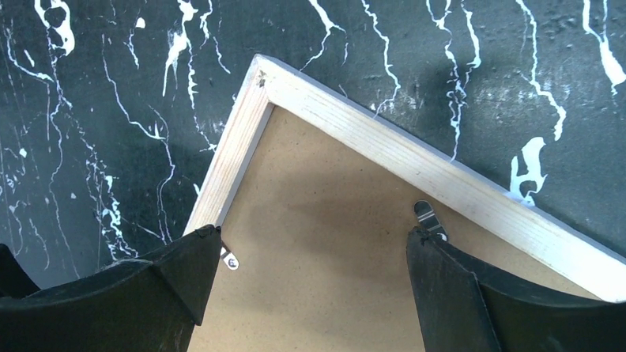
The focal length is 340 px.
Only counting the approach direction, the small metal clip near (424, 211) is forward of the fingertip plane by 0.8cm.
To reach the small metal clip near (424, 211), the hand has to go right.
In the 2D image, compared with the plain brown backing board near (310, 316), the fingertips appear higher.
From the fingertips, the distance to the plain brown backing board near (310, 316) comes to 5.8cm.
